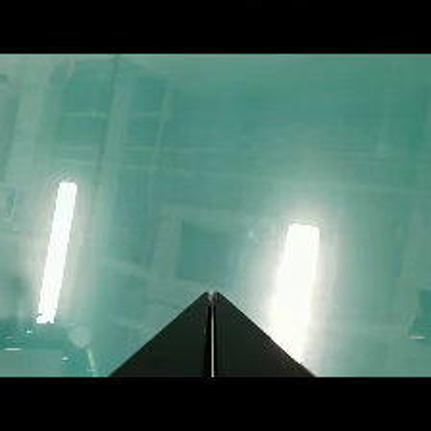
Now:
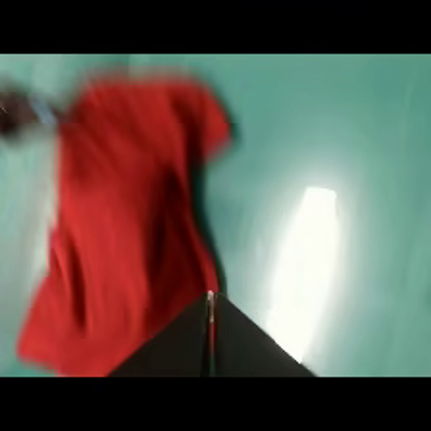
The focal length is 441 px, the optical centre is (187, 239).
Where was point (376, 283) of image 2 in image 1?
[366, 261]
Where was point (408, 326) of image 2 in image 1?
[400, 298]
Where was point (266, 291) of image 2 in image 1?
[260, 279]
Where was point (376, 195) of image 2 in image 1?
[360, 179]
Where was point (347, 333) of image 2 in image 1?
[341, 312]
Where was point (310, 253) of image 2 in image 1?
[301, 238]
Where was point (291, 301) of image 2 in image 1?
[285, 286]
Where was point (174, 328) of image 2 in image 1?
on the gripper
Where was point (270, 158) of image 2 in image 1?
[259, 154]
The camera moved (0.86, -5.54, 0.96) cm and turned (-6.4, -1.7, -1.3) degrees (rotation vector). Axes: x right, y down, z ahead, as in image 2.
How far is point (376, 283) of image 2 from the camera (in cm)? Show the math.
Match in image 1: (366, 261)
Lens distortion: small
Corrected for the turn = (366, 261) rotated by (6.4, 1.7, 1.3) degrees = (381, 216)
Shift in y = 216 - 283 = -67 px
Pixels from centre = 216 - 239 = -23 px
Depth = (focal length · move down - pixels from centre · move ahead) / shift = (441 · (-5.54) - (-23) · 0.96) / (-67) = (-2443.14 - (-22.08)) / (-67) = -2421.06 / (-67) = 36.1 cm
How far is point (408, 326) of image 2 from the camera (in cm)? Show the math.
Match in image 1: (400, 298)
Lens distortion: small
Corrected for the turn = (400, 298) rotated by (6.4, 1.7, 1.3) degrees = (413, 254)
Shift in y = 254 - 326 = -72 px
Pixels from centre = 254 - 239 = 15 px
Depth = (focal length · move down - pixels from centre · move ahead) / shift = (441 · (-5.54) - 15 · 0.96) / (-72) = (-2443.14 - 14.4) / (-72) = -2457.54 / (-72) = 34.1 cm
